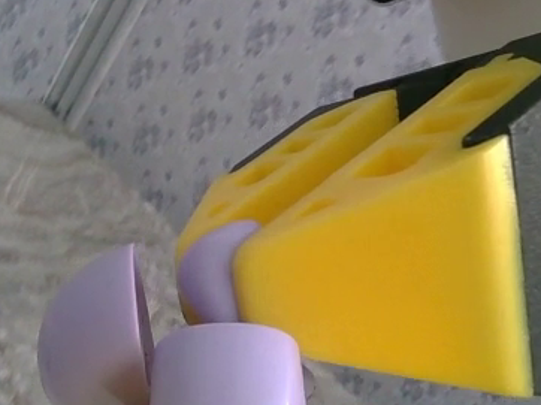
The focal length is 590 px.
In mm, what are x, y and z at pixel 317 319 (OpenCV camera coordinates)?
(6, 16, 81)

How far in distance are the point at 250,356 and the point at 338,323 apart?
0.61 inches

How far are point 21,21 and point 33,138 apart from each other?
0.472ft

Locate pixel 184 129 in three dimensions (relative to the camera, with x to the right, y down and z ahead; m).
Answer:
(-0.114, -0.095, 0.770)

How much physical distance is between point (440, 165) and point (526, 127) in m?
0.01

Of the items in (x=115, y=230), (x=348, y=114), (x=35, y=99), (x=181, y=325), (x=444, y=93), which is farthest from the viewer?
(x=35, y=99)

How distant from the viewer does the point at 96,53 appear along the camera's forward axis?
0.79m

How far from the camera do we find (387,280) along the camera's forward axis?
0.08 m

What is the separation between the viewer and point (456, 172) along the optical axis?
7.6 centimetres

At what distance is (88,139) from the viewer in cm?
82.6

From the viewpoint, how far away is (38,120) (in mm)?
701

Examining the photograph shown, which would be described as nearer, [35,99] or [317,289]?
[317,289]

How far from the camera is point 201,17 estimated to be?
2.456 ft

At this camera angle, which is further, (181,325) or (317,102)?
(317,102)

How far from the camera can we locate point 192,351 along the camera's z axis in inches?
2.78

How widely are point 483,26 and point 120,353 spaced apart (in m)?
0.12

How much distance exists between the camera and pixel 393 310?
0.260ft

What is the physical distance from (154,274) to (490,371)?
0.52 meters

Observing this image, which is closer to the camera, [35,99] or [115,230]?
[115,230]

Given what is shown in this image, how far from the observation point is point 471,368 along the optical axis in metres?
0.08

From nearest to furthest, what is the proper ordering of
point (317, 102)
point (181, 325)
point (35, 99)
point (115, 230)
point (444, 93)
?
point (444, 93) < point (181, 325) < point (115, 230) < point (317, 102) < point (35, 99)

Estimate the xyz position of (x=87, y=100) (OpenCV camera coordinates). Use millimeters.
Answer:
(-259, -143, 818)
